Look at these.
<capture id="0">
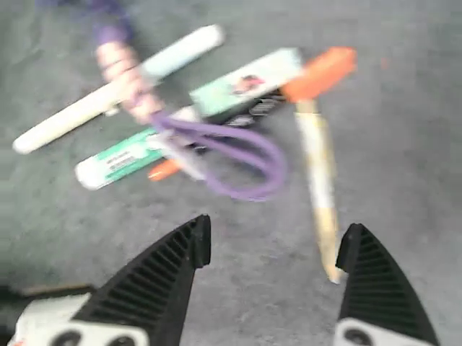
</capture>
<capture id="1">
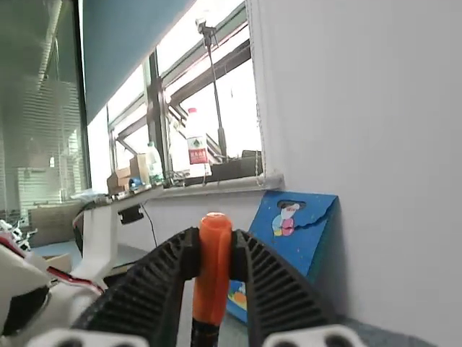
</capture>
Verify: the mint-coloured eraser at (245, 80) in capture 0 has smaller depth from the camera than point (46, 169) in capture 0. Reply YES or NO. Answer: YES.
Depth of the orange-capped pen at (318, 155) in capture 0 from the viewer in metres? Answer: 0.212 m.
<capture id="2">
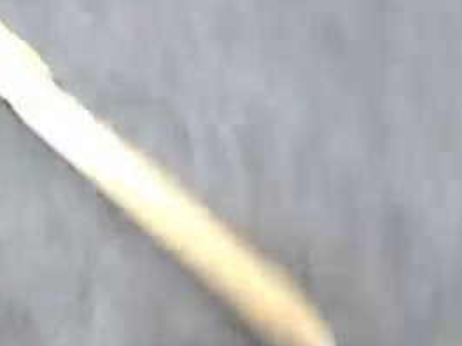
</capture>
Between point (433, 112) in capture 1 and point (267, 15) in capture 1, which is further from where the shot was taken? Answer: Point (267, 15) in capture 1.
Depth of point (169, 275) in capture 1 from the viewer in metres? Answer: 0.099 m.
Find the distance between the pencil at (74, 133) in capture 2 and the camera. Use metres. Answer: 0.170 m.
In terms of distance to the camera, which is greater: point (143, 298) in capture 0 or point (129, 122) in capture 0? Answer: Point (129, 122) in capture 0.
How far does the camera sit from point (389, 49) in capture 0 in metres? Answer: 0.192 m.
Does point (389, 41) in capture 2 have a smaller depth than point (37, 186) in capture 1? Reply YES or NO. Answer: YES.
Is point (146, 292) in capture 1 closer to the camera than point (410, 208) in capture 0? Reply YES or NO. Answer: YES.
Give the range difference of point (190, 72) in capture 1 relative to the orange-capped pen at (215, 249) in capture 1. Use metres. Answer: 1.032 m.
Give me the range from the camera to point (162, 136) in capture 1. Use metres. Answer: 1.380 m.
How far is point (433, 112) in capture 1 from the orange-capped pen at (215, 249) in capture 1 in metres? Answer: 0.421 m.
